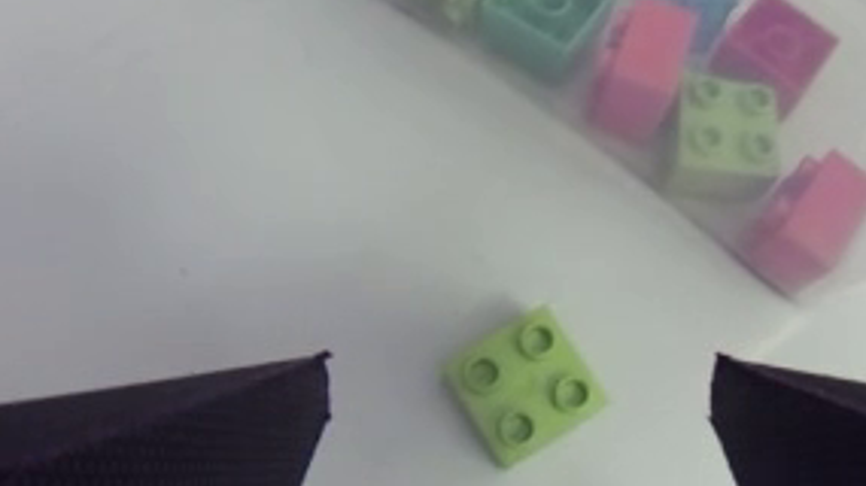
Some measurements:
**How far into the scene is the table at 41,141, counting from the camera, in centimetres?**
About 20.2 centimetres.

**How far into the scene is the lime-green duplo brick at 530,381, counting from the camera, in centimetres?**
About 16.9 centimetres.

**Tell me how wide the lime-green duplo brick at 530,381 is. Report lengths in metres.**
About 0.031 metres.

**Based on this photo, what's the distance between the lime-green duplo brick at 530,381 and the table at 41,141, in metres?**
About 0.189 metres.

